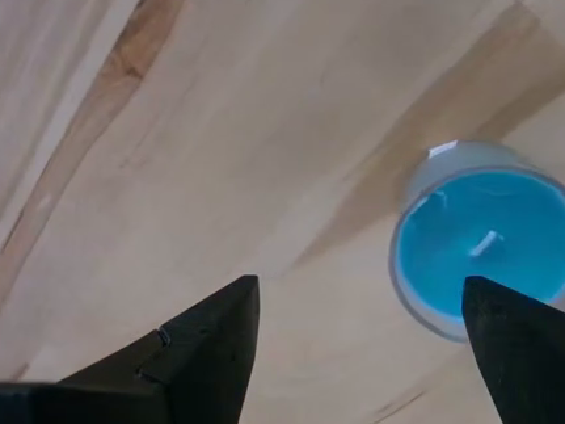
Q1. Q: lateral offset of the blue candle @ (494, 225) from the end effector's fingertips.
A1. 3.5cm right

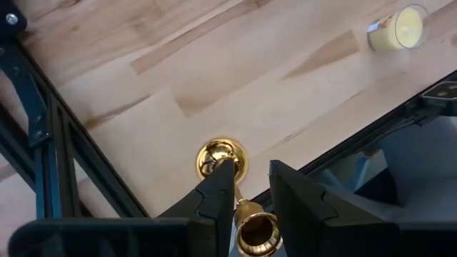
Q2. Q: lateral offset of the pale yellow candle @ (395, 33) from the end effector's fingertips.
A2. 19.1cm right

